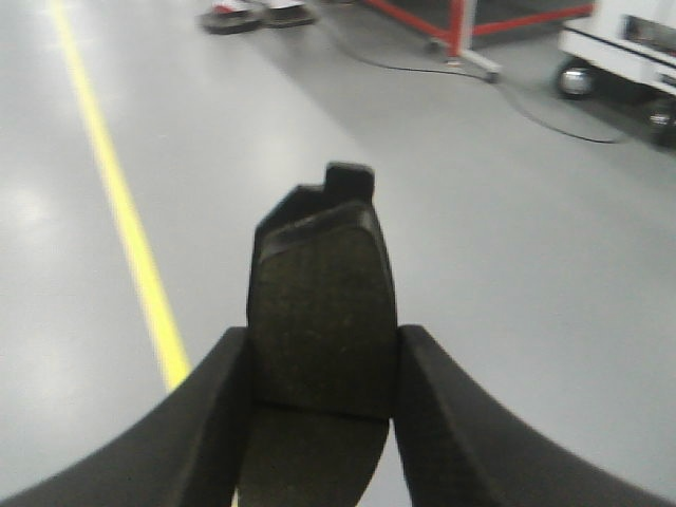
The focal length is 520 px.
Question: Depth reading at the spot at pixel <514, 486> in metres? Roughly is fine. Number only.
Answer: 0.07

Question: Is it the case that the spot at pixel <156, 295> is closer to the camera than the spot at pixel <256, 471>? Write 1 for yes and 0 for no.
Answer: 0

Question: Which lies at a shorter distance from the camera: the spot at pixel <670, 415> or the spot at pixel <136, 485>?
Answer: spot at pixel <136, 485>

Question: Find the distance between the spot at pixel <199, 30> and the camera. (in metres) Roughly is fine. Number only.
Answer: 3.38

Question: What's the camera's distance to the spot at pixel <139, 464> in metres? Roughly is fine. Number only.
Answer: 0.07

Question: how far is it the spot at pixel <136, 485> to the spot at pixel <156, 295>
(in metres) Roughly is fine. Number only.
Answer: 1.53

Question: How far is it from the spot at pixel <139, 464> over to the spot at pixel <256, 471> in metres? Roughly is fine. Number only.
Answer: 0.06

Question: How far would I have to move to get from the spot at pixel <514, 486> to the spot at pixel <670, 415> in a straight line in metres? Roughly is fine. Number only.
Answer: 1.40

